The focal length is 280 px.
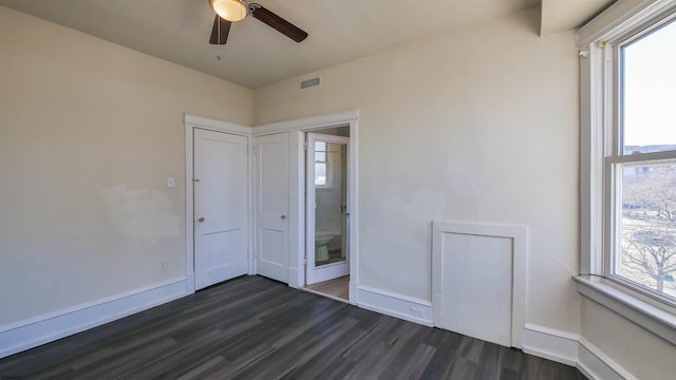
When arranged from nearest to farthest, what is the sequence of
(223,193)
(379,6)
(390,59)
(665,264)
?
1. (665,264)
2. (379,6)
3. (390,59)
4. (223,193)

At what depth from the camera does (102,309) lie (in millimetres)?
2768

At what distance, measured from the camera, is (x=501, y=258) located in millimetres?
2387

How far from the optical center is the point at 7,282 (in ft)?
7.48

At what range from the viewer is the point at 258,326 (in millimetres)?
2729

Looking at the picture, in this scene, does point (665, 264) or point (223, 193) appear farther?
point (223, 193)

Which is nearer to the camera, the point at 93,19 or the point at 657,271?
the point at 657,271

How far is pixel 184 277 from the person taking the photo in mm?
3428

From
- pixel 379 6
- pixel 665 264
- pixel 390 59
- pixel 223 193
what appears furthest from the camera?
pixel 223 193

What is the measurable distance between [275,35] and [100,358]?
10.2 ft

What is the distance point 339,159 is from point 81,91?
2862 millimetres

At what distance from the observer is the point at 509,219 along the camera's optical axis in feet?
7.72

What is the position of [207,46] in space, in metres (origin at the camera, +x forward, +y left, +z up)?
(2.91, 1.35, 1.48)

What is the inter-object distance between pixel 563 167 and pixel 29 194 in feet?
14.2

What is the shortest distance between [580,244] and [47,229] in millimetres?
4350

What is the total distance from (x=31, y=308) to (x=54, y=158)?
1.29 metres

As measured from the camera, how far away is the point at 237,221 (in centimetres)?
402

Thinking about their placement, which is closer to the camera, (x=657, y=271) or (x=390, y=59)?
(x=657, y=271)

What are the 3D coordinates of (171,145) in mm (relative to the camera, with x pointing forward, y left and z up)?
(3307, 1949, 526)

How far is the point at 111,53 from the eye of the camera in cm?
282

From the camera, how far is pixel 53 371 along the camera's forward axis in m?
2.08

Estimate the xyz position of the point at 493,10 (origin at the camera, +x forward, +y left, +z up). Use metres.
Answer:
(2.25, -1.24, 1.44)

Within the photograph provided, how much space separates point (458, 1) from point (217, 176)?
327 cm
